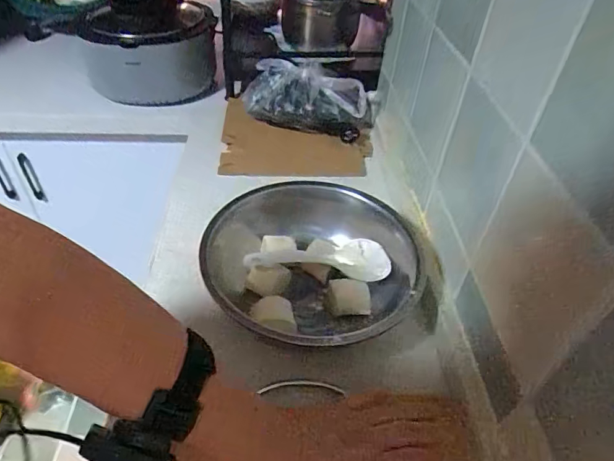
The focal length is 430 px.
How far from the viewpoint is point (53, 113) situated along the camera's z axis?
126.2cm

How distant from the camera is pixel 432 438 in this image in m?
0.389

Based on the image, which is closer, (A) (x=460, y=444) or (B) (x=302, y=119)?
(A) (x=460, y=444)

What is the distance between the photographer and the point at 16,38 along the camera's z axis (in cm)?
120.1

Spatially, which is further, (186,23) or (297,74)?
(186,23)

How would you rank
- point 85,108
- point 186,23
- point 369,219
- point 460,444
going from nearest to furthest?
point 460,444 → point 369,219 → point 186,23 → point 85,108

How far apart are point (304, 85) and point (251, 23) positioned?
0.402 meters

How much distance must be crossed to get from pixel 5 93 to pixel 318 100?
108.5 cm

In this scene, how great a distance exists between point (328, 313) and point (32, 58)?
123.0cm

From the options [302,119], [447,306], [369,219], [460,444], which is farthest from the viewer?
[302,119]

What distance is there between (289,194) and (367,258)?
0.464ft

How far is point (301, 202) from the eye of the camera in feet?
2.010

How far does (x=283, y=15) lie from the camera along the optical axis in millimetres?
1093

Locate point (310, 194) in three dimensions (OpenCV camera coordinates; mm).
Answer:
(4, -50, 608)

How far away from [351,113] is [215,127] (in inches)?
13.40

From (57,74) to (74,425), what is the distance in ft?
3.336

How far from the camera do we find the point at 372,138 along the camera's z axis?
0.854 m

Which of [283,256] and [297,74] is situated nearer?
[283,256]

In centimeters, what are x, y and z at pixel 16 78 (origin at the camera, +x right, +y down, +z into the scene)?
(-89.0, -46.7, 125.3)

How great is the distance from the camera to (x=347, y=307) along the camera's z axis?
1.774 ft

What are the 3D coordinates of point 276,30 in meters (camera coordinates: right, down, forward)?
(-0.071, -0.473, 1.014)

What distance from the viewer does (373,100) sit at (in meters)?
0.928

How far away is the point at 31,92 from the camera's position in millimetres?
1253
